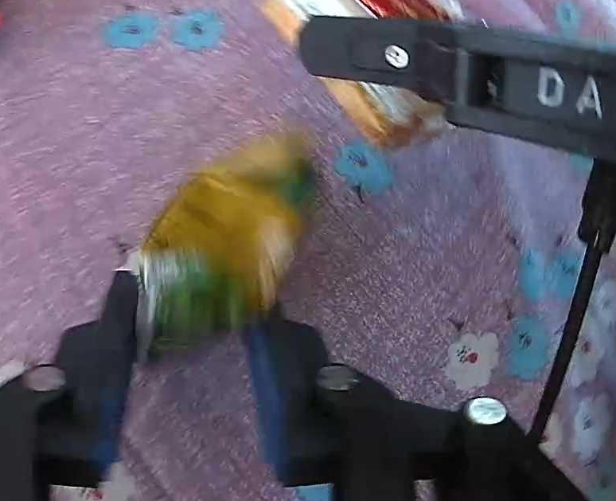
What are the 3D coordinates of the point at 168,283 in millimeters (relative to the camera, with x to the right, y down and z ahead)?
(-32, 8, 109)

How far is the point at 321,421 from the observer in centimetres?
8.4

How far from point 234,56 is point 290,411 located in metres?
0.139

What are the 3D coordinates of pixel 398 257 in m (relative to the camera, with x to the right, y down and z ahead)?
(0.030, 0.003, 0.160)

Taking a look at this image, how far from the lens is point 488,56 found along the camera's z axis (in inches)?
3.29

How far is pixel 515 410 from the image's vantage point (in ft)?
0.487

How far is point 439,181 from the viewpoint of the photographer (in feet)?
0.582

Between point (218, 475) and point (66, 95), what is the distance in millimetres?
133

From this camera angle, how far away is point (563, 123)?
75 mm

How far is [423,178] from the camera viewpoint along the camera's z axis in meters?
0.176

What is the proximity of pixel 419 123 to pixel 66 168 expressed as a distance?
0.370 ft

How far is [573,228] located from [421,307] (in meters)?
0.087

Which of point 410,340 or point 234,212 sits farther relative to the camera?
point 410,340

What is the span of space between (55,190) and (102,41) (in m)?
0.068

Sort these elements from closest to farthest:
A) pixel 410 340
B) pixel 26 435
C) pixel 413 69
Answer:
pixel 26 435 < pixel 413 69 < pixel 410 340

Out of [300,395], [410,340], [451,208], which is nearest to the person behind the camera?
[300,395]

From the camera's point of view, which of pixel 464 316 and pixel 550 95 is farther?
pixel 464 316

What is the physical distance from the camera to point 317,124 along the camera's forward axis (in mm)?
173

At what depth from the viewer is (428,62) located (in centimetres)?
10.3

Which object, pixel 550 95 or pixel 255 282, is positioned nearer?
pixel 550 95

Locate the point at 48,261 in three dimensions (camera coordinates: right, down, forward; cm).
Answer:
(-7.3, 0.5, 12.7)

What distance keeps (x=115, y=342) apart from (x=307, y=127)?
10.8 cm

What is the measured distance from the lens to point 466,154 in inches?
7.34
